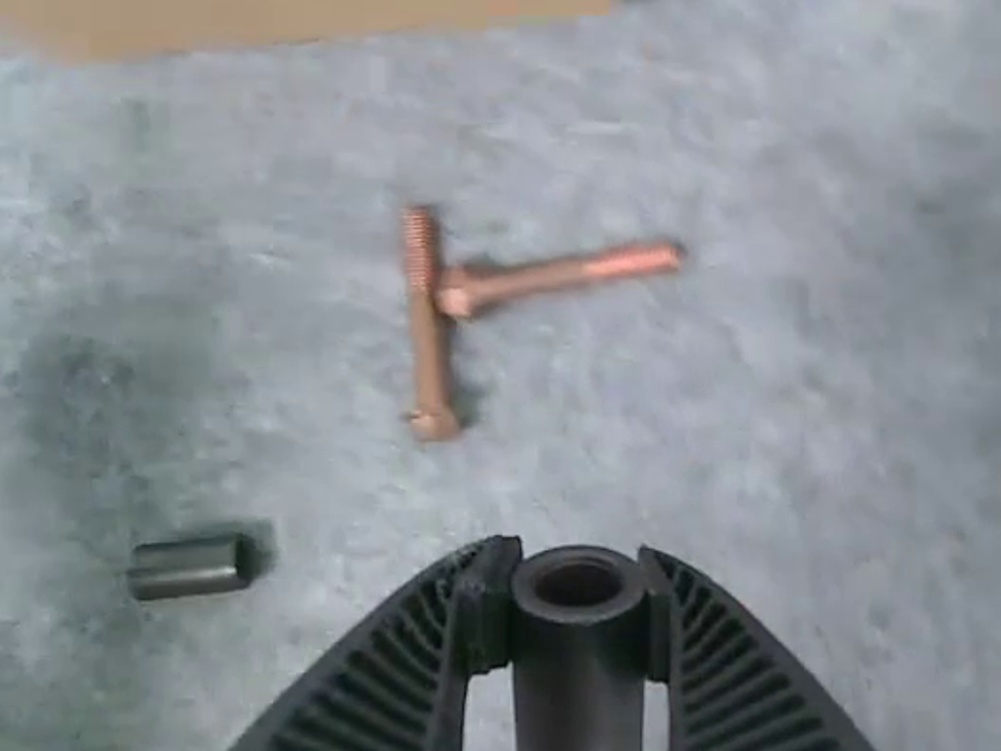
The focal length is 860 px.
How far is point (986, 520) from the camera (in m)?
0.28
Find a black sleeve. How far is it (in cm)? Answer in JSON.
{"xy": [577, 717], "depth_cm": 12.3}
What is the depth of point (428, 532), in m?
0.28
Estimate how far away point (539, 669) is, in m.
0.12
